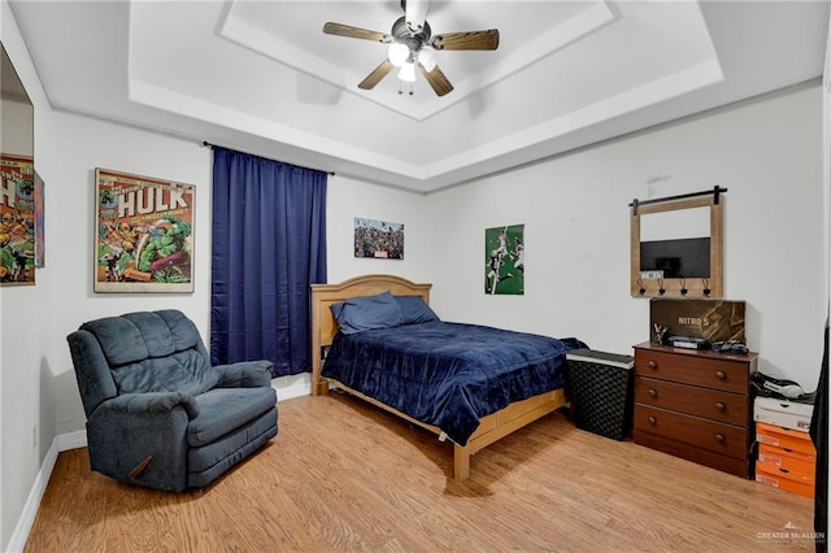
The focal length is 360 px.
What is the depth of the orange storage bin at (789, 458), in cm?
209.6
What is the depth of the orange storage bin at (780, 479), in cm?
210.4
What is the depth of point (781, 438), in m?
2.10
